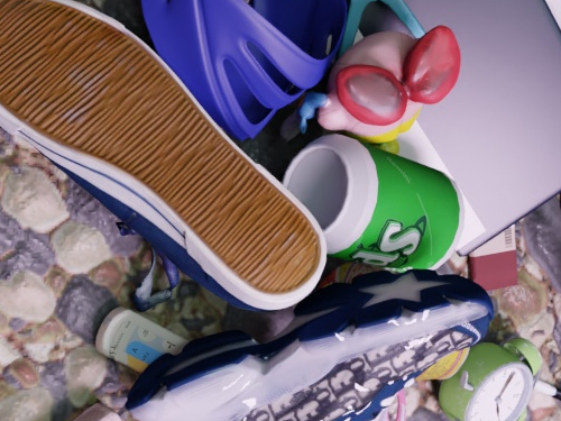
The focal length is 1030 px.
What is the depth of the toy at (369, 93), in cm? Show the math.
Edge pixels: (332, 132), (448, 26)
Physical span ≈ 11.7 cm
Span in the image = √((448 - 332)² + (132 - 26)²) = 157 px
Distance from the camera = focal length × physical span / span in the image = 1030 × 11.7 / 157 = 76.8 cm
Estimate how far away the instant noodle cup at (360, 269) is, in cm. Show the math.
Edge pixels: (333, 267), (453, 374)
Physical span ≈ 13.4 cm
Span in the image = √((453 - 333)² + (374 - 267)²) = 161 px
Distance from the camera = focal length × physical span / span in the image = 1030 × 13.4 / 161 = 85.7 cm
